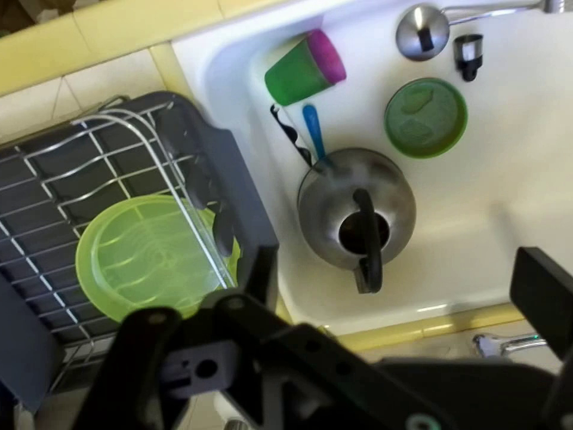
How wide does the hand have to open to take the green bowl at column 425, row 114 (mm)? 117 millimetres.
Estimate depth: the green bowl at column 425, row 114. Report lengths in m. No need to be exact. 0.65 metres.
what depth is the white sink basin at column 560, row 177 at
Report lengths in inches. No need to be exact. 28 inches.
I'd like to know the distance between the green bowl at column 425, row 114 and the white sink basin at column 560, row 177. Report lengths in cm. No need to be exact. 27 centimetres.
